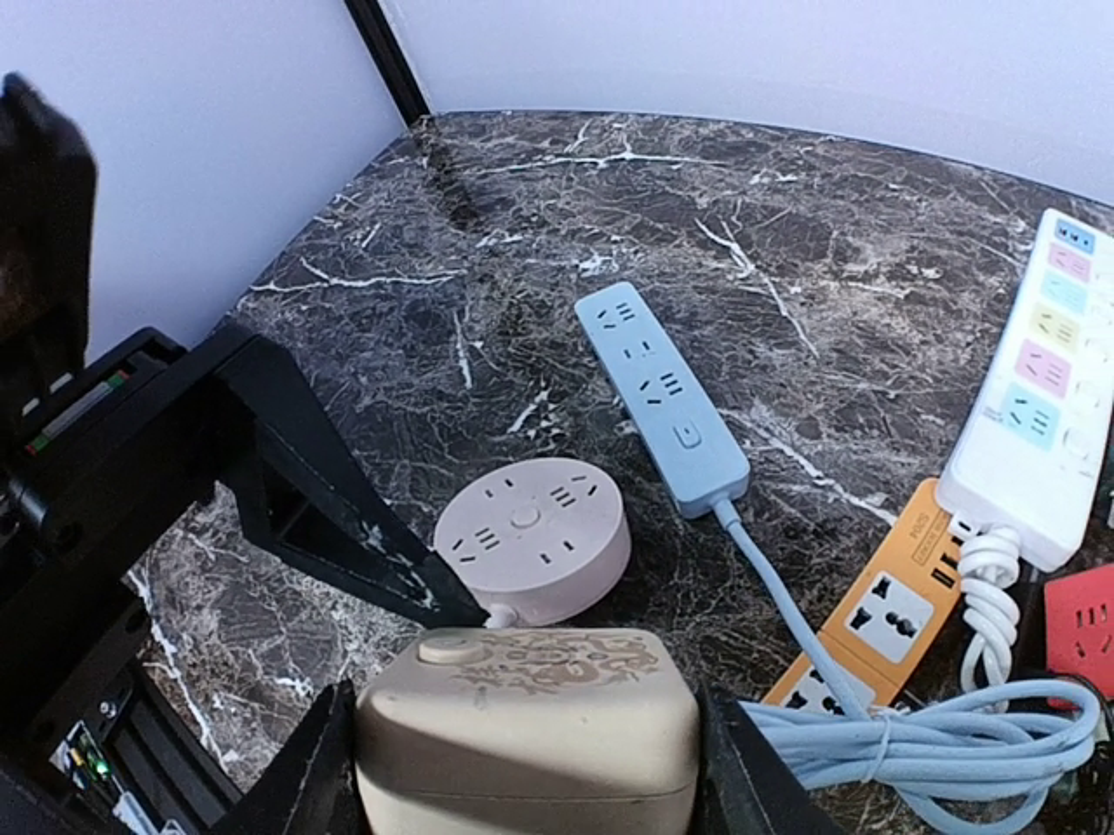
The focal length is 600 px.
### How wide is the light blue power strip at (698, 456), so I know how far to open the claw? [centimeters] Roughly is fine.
4

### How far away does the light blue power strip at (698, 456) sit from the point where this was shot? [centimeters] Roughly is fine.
31

